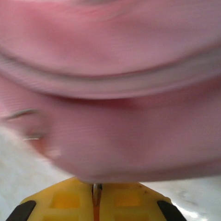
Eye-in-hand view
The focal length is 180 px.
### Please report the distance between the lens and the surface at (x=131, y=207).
6.1cm

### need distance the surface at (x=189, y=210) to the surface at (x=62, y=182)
9.6cm

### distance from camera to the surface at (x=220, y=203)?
12.0cm

